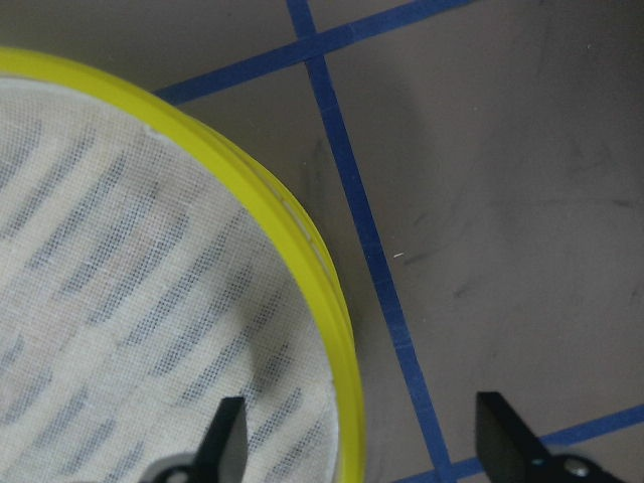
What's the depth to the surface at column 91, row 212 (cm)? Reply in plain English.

The surface at column 91, row 212 appears at a camera distance of 15.3 cm.

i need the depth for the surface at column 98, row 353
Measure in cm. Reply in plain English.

From the viewpoint of this photo, the surface at column 98, row 353 is 15.9 cm away.

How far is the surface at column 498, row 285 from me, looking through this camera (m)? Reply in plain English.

Seen from the camera, the surface at column 498, row 285 lies at a depth of 0.245 m.

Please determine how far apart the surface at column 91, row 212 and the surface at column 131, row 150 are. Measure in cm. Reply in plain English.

A straight line from the surface at column 91, row 212 to the surface at column 131, row 150 would be 2.6 cm long.

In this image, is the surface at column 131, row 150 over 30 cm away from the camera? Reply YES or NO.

NO.

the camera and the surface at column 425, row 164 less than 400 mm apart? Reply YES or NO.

YES.

